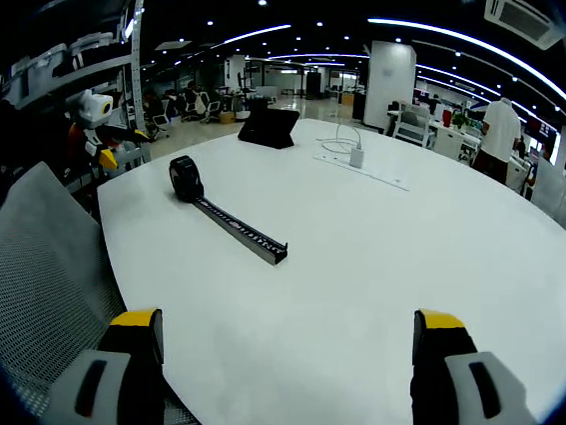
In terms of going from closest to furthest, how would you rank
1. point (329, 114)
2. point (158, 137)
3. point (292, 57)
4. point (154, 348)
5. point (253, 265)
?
1. point (154, 348)
2. point (253, 265)
3. point (158, 137)
4. point (329, 114)
5. point (292, 57)

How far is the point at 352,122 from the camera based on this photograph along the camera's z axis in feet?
15.266

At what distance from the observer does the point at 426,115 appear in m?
2.221

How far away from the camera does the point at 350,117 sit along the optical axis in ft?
16.200

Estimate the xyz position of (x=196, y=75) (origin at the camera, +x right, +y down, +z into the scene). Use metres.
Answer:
(-2.671, -4.232, 5.155)

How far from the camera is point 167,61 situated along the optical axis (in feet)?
14.949

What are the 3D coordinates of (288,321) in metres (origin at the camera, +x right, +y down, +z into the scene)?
(0.007, 0.121, 0.214)

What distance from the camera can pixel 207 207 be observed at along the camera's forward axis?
0.382 meters

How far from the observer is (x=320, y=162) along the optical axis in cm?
60.1

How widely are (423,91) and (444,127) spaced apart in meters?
3.396

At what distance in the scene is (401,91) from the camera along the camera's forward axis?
155.75 inches

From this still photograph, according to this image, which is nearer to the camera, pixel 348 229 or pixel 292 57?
pixel 348 229

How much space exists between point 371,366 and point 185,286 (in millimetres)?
243

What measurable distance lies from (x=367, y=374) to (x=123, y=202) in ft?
1.899

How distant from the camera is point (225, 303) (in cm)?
23.0

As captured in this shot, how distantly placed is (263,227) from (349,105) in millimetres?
6238

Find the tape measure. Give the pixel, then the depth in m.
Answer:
[185, 176], 0.383 m

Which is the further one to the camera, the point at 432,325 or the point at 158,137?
the point at 158,137

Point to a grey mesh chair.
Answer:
(34,288)
